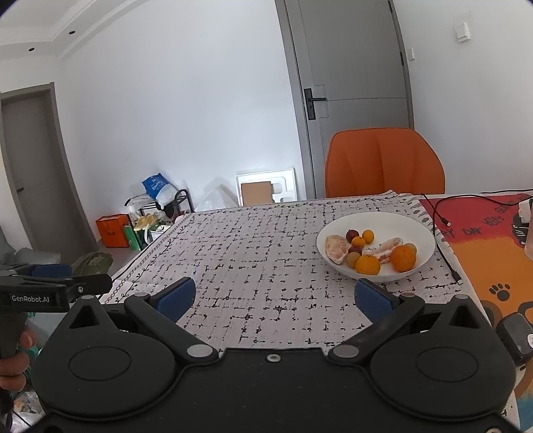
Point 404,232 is 2.1 cm above the tabletop.
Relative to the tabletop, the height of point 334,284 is 0.0 cm.
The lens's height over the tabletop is 25.1 cm.
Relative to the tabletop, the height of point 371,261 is 3.6 cm.
